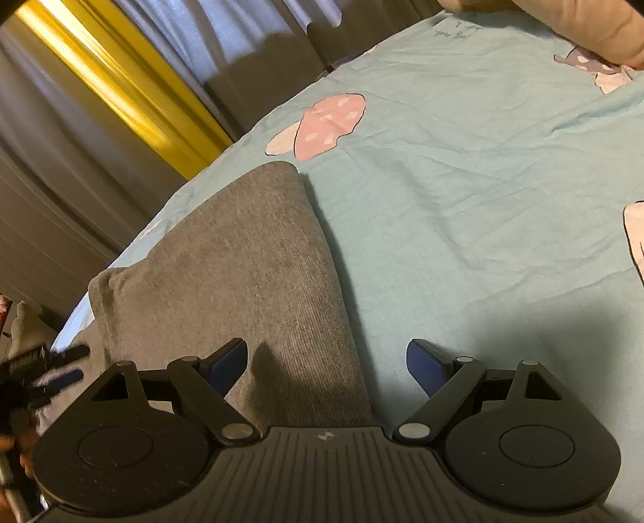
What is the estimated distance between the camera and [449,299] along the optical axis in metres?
0.151

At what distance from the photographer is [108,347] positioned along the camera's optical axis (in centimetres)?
26.3

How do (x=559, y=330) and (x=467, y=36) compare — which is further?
(x=467, y=36)

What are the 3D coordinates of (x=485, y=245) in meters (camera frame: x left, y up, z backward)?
(-0.090, 0.017, -0.153)

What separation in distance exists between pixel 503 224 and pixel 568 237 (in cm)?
4.1

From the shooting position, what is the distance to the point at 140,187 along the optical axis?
1.042 m

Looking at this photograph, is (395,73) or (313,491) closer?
(313,491)

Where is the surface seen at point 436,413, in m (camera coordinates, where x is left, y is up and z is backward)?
(-0.026, -0.033, -0.063)

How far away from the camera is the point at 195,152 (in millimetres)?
1031

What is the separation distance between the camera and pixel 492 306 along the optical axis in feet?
0.446

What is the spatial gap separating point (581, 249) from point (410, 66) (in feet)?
0.987

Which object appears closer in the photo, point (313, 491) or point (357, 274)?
point (313, 491)

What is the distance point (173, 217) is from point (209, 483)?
1.557 feet

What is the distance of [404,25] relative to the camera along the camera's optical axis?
88.5 cm

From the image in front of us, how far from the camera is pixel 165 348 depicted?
21.3 centimetres

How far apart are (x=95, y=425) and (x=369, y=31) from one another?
4.339ft

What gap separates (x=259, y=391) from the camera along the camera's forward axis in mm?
154
